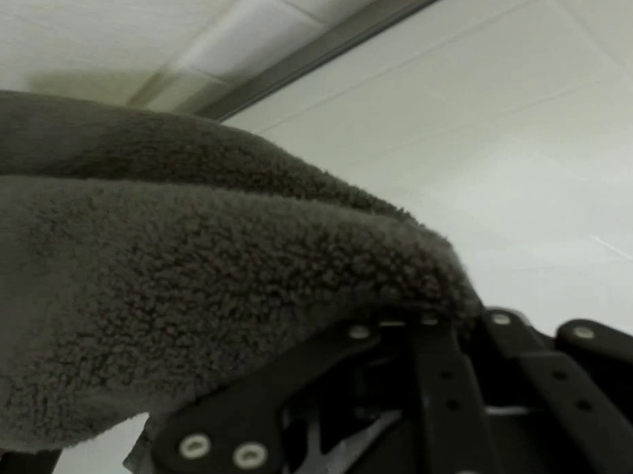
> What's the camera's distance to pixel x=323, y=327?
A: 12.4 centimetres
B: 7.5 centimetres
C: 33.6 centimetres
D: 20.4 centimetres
A
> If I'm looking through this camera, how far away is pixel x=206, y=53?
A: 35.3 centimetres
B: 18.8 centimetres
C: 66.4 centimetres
A
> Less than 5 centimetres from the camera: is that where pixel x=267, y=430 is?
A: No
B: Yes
A
